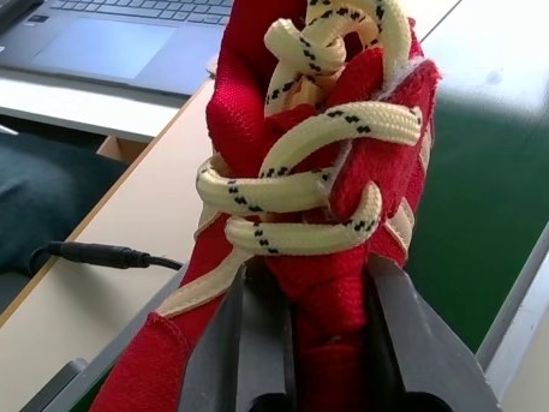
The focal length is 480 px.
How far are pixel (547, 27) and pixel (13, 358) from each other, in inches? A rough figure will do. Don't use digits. Eleven inches
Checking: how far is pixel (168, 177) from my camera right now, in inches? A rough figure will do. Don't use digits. Eleven inches
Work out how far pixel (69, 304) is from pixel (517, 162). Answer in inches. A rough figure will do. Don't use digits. Eight inches
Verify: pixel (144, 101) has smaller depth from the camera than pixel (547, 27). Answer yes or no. No
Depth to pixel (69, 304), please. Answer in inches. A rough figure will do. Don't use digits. Nine inches
